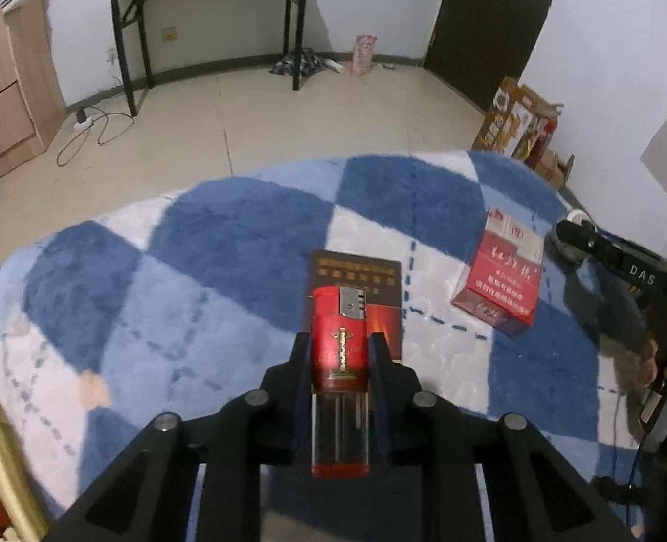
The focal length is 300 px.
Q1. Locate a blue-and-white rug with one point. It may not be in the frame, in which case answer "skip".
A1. <224, 257>

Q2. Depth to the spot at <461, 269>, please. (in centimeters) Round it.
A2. 20

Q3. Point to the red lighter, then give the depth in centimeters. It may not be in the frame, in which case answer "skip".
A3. <339, 335>, 11 cm

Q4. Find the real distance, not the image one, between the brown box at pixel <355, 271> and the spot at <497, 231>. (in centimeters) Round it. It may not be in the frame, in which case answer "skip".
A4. 11

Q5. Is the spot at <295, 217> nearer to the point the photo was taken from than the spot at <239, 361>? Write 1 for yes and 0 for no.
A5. 0

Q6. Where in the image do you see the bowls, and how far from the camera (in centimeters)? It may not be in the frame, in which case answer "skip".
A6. skip

